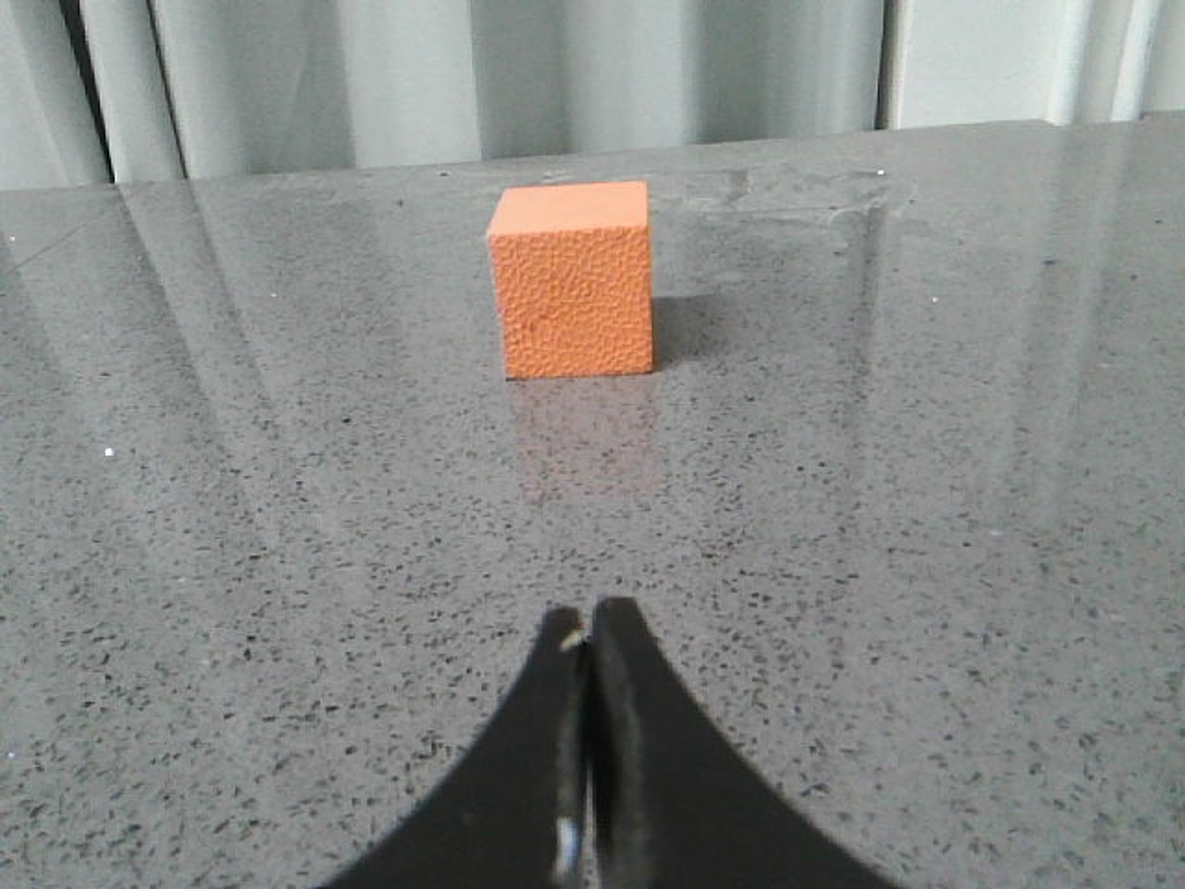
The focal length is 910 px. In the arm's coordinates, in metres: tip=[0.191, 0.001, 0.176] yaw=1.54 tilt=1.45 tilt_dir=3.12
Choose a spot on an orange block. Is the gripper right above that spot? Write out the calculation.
Orange block: at (571, 278)
Going straight down, the gripper lands: below the picture
Gap right in the picture ≈ -0.011 m
Gap up in the picture ≈ 0.236 m
Picture right, in the arm's axes = (cos(yaw), sin(yaw)) = (cos(1.54), sin(1.54)) = (0.031, 1.000)
Picture up, in the arm's axes = (-sin(yaw), cos(yaw)) = (-1.000, 0.031)
Move = gap right × picture right + gap up × picture up = -0.011 × (0.031, 1.000) + 0.236 × (-1.000, 0.031) = (-0.236, -0.004) m
Goal = tip + move = (0.191, 0.001) + (-0.236, -0.004) = (-0.045, -0.003) m
Distance to move = √((-0.236)² + (-0.004)²) = 0.236 m
Lined up (within 0.02 m)? 0.236 ≥ 0.02, so no
